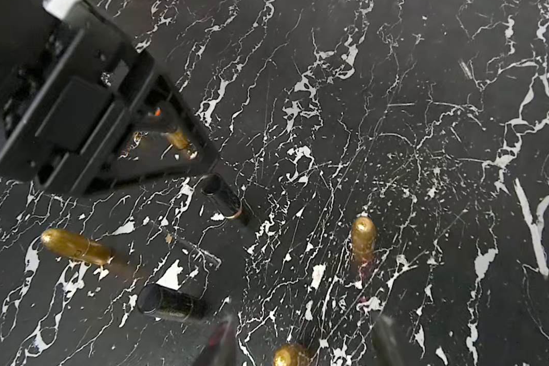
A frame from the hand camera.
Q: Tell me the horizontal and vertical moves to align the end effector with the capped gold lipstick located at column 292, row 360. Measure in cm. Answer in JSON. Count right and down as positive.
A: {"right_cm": -1.1, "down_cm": 12.8}
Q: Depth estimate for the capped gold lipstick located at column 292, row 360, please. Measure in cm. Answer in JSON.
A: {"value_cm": 22.0}
